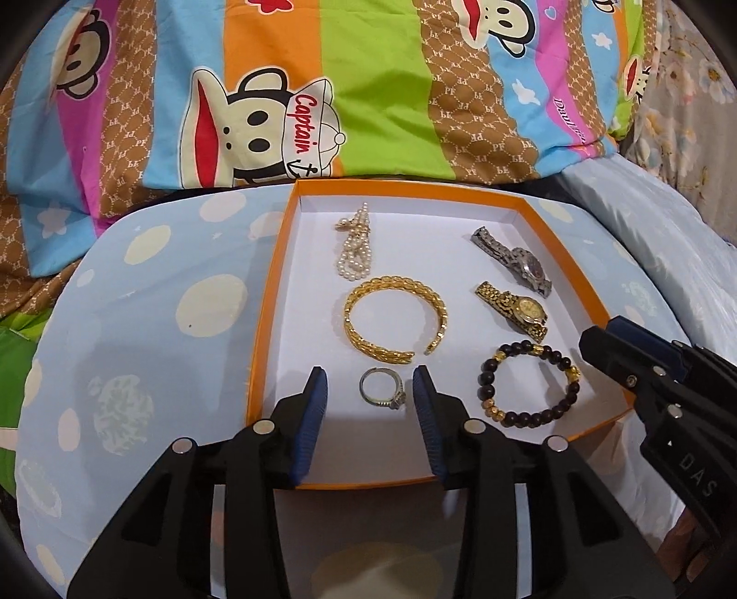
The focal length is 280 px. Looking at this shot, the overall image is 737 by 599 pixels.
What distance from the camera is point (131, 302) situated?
155mm

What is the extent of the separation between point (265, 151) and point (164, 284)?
0.204m

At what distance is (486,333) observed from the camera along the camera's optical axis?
0.163 metres

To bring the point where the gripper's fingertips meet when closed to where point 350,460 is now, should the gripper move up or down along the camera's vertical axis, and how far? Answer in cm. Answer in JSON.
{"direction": "down", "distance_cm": 3.7}

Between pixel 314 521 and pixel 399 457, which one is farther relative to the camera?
pixel 399 457

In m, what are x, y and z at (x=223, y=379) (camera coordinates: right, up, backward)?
(-0.076, -0.042, -0.131)

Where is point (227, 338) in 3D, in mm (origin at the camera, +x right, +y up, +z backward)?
(-80, -22, -147)

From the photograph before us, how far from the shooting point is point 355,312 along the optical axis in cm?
16.6

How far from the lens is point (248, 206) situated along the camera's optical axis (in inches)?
9.20

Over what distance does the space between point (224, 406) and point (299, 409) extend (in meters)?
0.063

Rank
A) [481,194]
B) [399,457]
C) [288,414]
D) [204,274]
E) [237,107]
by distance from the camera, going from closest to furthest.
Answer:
[288,414] → [399,457] → [204,274] → [481,194] → [237,107]

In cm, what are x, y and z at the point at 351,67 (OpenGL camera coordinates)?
(-2.3, 30.3, -27.9)

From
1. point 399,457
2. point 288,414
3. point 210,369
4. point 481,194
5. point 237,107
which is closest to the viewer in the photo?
point 288,414

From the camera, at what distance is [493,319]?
0.171 meters

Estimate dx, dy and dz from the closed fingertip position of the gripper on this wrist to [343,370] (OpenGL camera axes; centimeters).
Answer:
(-1.2, -0.1, -1.0)

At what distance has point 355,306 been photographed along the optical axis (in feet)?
0.552

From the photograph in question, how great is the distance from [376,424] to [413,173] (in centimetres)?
31.4

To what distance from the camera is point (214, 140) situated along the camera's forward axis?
10.64 inches

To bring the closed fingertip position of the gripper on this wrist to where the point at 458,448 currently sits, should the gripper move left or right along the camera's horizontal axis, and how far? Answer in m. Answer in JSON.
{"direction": "right", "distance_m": 0.026}

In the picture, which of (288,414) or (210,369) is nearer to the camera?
(288,414)

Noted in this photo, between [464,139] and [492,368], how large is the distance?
1.070ft

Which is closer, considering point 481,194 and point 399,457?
point 399,457

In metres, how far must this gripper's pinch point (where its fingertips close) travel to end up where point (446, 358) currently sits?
0.047

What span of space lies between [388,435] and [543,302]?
5.96 inches

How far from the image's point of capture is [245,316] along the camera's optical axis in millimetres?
158

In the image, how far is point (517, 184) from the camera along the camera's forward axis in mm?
363

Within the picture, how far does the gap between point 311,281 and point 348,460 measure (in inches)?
4.35
